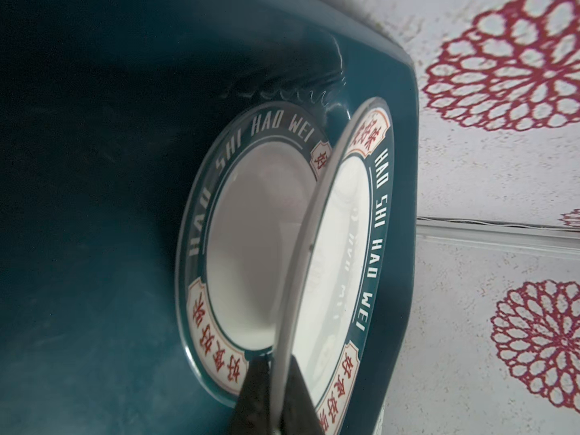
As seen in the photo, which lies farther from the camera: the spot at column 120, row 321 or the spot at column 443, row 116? the spot at column 443, row 116
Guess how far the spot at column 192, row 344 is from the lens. 12.4 cm
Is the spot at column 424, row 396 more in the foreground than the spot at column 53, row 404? no
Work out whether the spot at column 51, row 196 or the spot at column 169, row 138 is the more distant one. the spot at column 169, row 138
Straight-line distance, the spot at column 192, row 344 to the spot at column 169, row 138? 9.0 cm
